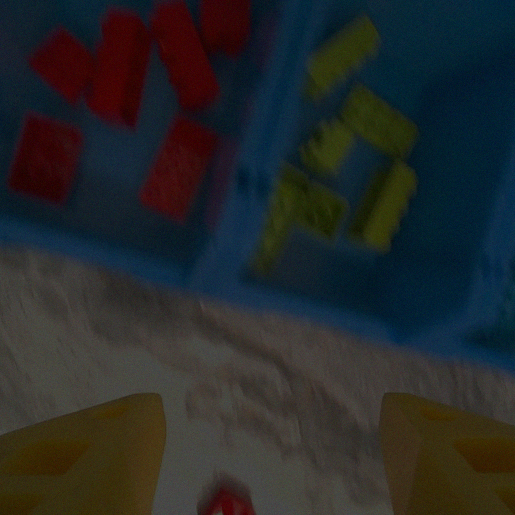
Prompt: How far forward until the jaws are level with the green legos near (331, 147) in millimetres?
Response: About 235 mm

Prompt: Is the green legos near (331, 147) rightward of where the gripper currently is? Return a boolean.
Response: True

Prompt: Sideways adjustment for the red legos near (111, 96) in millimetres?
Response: Left by 100 mm

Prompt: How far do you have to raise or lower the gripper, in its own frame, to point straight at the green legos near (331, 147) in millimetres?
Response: Up by 14 mm

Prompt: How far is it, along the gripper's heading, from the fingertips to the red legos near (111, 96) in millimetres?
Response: About 207 mm

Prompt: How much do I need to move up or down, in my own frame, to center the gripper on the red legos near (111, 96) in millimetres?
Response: Up by 50 mm

